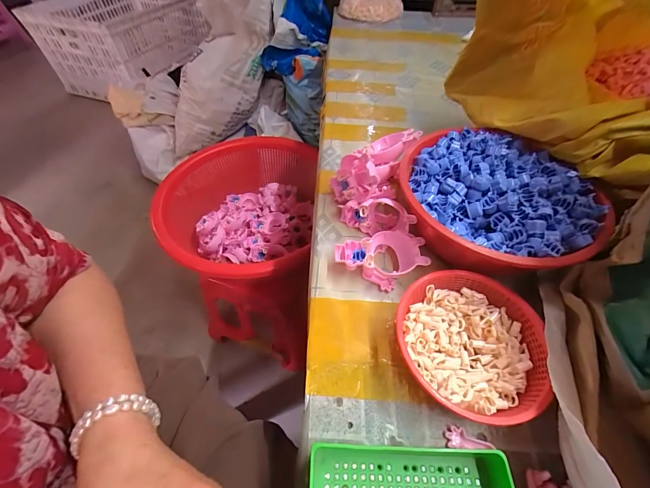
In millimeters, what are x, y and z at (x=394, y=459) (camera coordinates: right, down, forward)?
(57, 177, 247)

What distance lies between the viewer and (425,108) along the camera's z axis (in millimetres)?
644

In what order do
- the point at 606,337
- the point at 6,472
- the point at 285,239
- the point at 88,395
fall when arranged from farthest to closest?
the point at 285,239 → the point at 606,337 → the point at 88,395 → the point at 6,472

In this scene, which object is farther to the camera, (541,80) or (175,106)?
(175,106)

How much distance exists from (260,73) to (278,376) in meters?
1.043

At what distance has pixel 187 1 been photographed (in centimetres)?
200.9

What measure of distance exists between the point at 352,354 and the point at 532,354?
6.60 inches

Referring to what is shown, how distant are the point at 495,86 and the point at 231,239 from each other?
586 millimetres

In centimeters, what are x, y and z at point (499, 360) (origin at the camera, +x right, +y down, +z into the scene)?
(16.5, 11.0, 28.4)

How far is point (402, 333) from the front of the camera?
0.937 ft

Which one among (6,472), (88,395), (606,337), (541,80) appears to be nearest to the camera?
(6,472)

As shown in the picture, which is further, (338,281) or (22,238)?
(338,281)

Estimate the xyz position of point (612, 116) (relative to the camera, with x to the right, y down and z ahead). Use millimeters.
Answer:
(304, -134, 318)

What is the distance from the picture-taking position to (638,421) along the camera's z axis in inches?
9.74

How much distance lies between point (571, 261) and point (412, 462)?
229 millimetres

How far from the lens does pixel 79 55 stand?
166.3 centimetres

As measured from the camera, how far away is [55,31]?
163.2 centimetres

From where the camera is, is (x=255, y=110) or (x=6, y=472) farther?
(x=255, y=110)

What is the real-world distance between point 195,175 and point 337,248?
100.1 cm

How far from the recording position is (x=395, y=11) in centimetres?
105.0

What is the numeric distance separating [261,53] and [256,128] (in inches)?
13.91

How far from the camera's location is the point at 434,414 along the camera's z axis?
0.276 metres

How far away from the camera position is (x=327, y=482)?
0.236m
